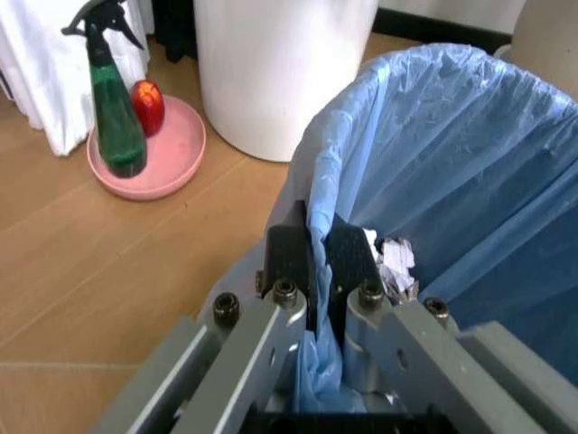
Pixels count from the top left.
Compute the norm of the vector from the surface at x=339, y=122 to the surface at x=442, y=407.
9 cm
Quick one: how much further out is the surface at x=524, y=209 than the surface at x=240, y=395?
14 cm
What's the camera's distance to the surface at x=512, y=260?
22 cm
Tell me whether the surface at x=442, y=407 is closer to the camera than the surface at x=95, y=183. (Y/N)
Y
Estimate how far from the lens the surface at x=339, y=122 is.
13 cm
How long would a straight line from the surface at x=512, y=260 to the surface at x=284, y=34 be?
38 cm
